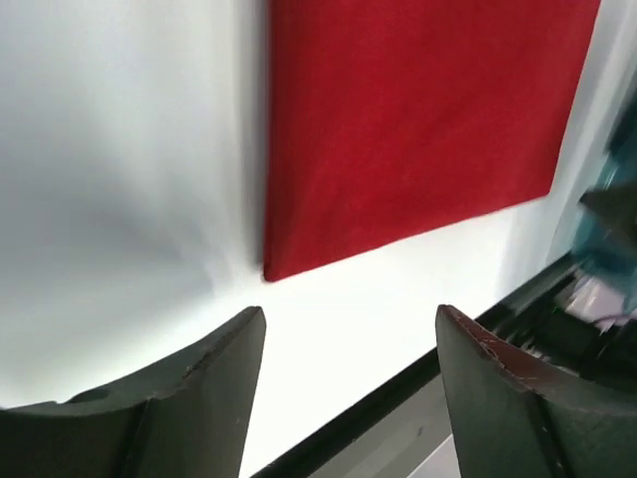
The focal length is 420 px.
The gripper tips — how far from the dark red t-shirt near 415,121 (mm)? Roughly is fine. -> 87
